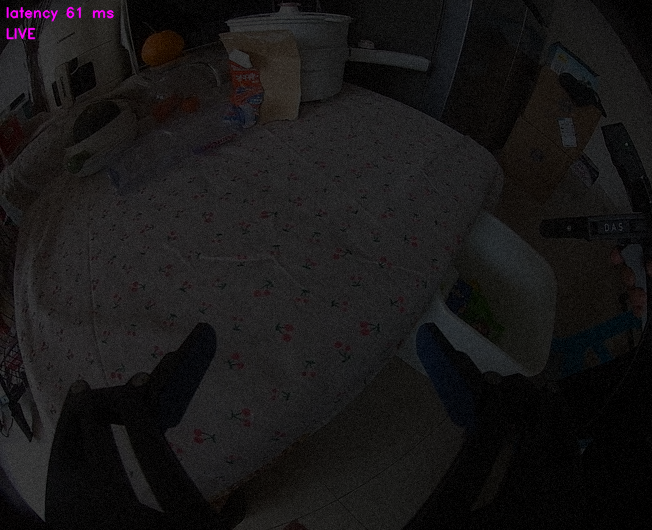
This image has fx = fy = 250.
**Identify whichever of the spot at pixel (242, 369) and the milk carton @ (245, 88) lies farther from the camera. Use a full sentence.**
When the spot at pixel (242, 369) and the milk carton @ (245, 88) are compared by camera distance, the farther is the milk carton @ (245, 88).

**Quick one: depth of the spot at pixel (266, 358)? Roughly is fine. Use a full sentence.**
In this image, the depth of the spot at pixel (266, 358) is roughly 17 cm.

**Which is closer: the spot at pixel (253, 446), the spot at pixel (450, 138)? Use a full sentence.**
Between the spot at pixel (253, 446) and the spot at pixel (450, 138), the one that comes first in depth is the spot at pixel (253, 446).

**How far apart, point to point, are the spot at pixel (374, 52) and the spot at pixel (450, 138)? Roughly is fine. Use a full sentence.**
Measured point to point, the spot at pixel (374, 52) and the spot at pixel (450, 138) are 24 cm apart.

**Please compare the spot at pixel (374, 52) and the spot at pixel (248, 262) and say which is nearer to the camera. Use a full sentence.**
Comparing the spot at pixel (374, 52) with the spot at pixel (248, 262), the nearer to the camera is the spot at pixel (248, 262).

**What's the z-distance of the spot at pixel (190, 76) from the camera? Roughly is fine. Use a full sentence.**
Measured from the camera, the spot at pixel (190, 76) is 33 cm away.

